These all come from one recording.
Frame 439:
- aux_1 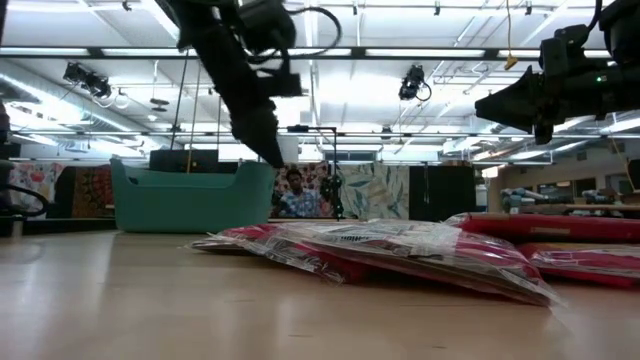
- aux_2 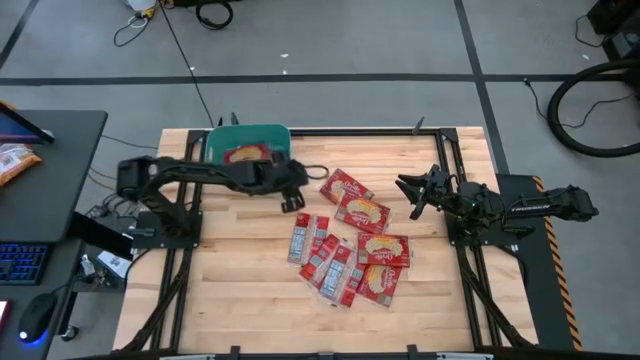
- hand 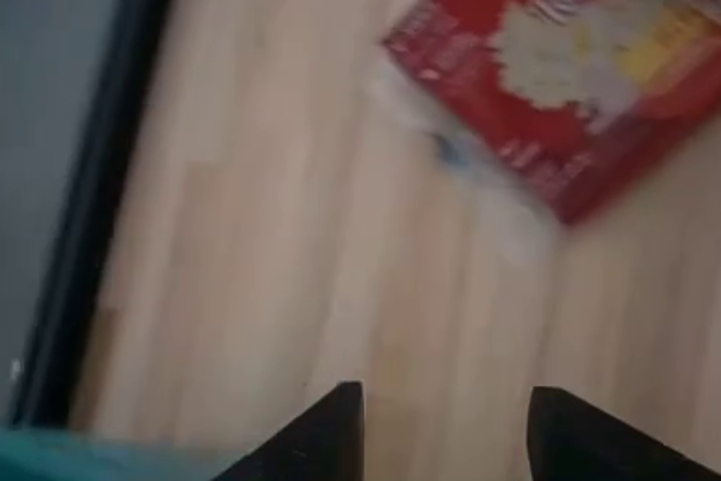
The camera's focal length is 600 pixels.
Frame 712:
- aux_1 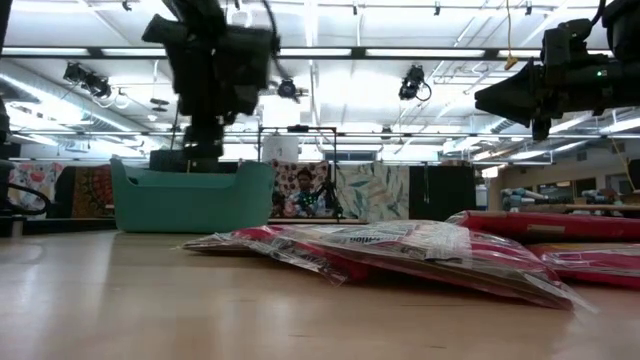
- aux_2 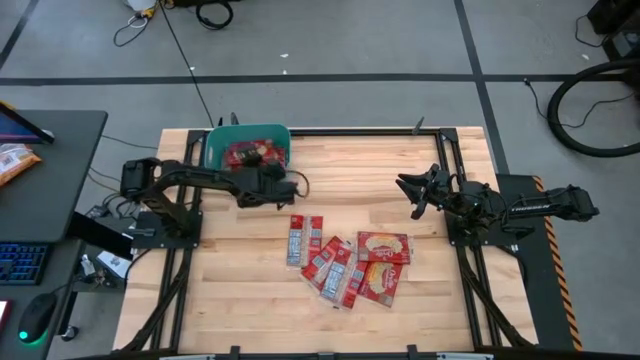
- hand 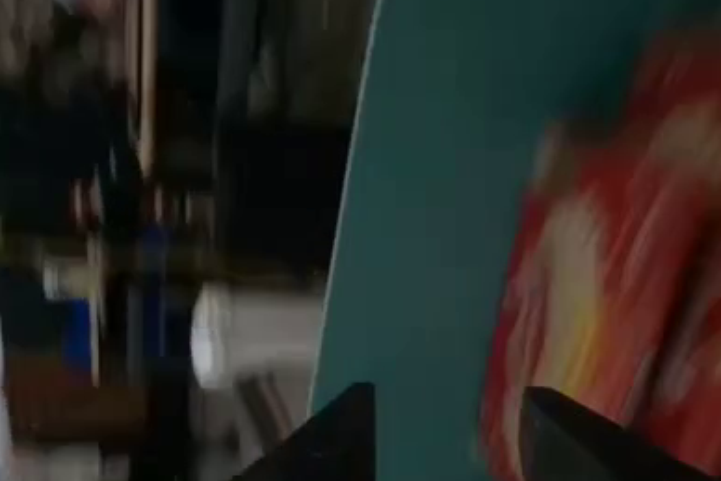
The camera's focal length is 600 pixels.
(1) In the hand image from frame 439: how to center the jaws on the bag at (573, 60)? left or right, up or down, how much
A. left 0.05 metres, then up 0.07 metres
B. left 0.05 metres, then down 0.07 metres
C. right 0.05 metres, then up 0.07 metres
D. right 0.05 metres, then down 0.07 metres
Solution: C
